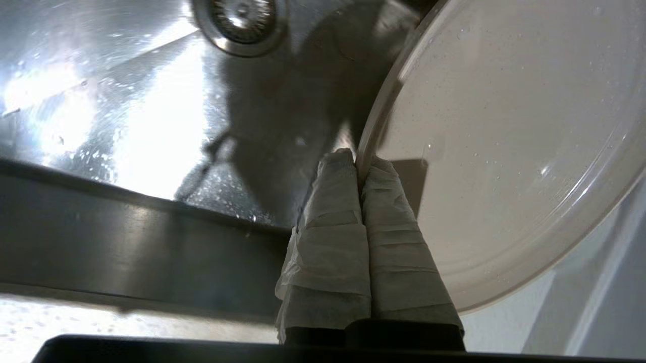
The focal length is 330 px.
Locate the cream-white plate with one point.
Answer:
[504, 151]

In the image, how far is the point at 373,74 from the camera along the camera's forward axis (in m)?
0.461
